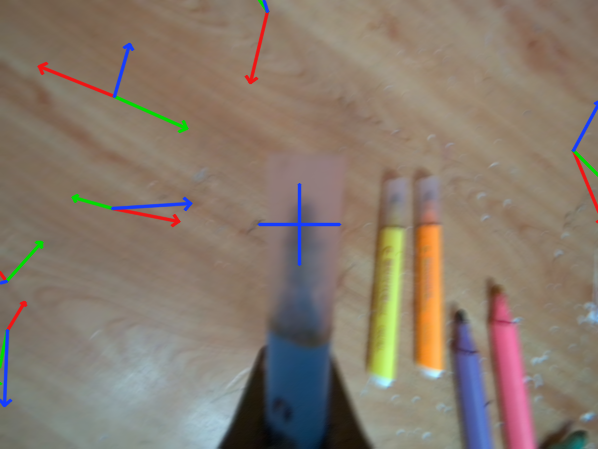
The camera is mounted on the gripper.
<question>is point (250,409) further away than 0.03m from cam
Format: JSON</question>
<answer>{"value": true}</answer>
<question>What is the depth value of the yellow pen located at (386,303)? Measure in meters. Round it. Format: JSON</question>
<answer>{"value_m": 0.18}</answer>
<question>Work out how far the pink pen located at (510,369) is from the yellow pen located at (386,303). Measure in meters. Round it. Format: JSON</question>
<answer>{"value_m": 0.11}</answer>
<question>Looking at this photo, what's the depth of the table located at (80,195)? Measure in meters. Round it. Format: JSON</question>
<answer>{"value_m": 0.15}</answer>
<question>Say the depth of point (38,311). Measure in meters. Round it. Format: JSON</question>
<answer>{"value_m": 0.14}</answer>
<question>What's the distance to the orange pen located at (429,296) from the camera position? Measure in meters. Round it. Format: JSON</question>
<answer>{"value_m": 0.19}</answer>
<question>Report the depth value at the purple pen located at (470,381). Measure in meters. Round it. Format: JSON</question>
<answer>{"value_m": 0.19}</answer>
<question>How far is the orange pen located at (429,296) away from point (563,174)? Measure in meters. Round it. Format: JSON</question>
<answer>{"value_m": 0.19}</answer>
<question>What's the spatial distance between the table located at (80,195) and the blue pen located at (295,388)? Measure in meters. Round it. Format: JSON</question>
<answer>{"value_m": 0.17}</answer>
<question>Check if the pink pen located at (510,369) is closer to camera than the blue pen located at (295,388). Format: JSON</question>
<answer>{"value": false}</answer>
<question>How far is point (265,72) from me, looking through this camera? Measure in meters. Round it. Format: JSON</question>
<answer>{"value_m": 0.19}</answer>
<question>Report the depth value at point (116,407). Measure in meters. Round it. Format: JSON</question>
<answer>{"value_m": 0.14}</answer>
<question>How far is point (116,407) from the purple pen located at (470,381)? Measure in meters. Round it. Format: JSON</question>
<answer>{"value_m": 0.23}</answer>
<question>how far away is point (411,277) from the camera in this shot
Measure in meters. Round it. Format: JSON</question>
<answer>{"value_m": 0.20}</answer>
